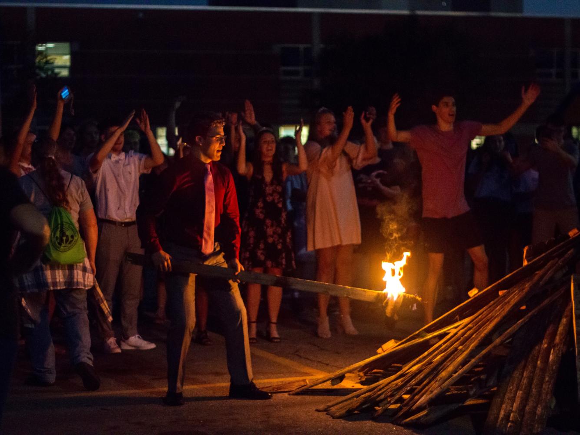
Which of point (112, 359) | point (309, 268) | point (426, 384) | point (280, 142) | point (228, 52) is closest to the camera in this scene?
point (426, 384)

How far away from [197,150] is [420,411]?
8.09 ft

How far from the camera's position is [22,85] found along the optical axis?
34.2 m

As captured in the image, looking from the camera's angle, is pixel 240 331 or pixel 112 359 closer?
pixel 240 331

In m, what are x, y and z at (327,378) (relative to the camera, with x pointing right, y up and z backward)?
(0.27, -1.15, -7.02)

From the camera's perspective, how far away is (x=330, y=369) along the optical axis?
816 centimetres

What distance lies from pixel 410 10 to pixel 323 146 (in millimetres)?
41624

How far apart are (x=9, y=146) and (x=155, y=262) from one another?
197 cm

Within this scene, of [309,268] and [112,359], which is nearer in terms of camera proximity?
[112,359]

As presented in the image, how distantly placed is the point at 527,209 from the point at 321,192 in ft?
11.0

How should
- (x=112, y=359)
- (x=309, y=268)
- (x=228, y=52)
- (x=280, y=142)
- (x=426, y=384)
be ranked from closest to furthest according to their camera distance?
1. (x=426, y=384)
2. (x=112, y=359)
3. (x=280, y=142)
4. (x=309, y=268)
5. (x=228, y=52)

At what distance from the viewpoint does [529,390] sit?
594 cm

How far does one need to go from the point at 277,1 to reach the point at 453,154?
52.9 m

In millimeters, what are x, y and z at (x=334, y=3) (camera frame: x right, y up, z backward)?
(2681, 12918, -59278)

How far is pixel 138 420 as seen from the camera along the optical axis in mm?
6427

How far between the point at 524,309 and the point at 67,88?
439cm

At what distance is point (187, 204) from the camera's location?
23.1ft

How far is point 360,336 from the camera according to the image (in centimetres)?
969

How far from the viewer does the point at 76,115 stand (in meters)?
48.4

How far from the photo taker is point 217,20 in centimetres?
5154

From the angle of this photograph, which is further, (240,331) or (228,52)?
(228,52)

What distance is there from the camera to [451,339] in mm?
6749

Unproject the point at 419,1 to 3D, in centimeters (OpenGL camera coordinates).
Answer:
(837, 1397, -6333)
